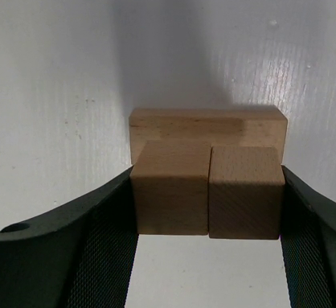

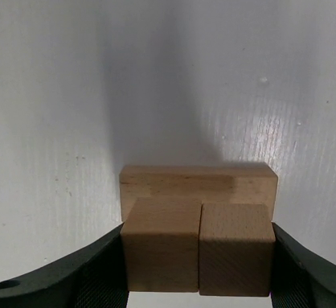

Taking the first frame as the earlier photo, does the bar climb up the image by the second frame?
no
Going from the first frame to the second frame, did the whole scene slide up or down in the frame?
down
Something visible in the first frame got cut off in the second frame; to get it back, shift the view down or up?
down
